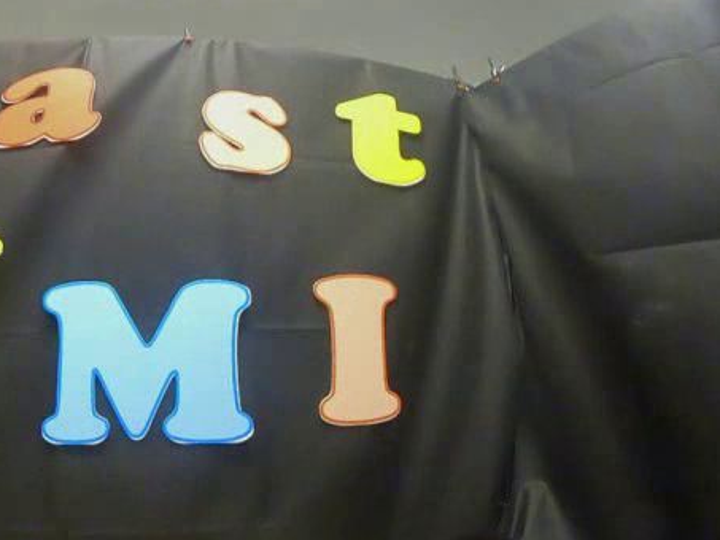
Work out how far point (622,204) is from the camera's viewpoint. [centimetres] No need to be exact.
85 cm
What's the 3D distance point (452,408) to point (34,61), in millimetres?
1207 mm
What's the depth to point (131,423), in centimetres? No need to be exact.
72 cm
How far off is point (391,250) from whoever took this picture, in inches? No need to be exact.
40 in
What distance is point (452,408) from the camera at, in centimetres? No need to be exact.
93 cm
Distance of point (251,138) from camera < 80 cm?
no
